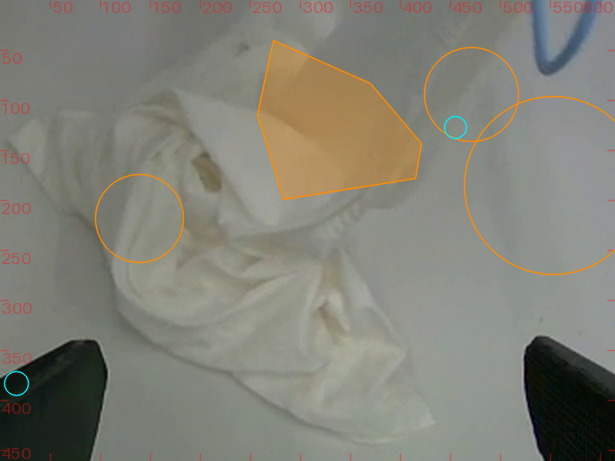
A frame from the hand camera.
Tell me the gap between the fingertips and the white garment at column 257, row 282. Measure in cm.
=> Approx. 26.0 centimetres.
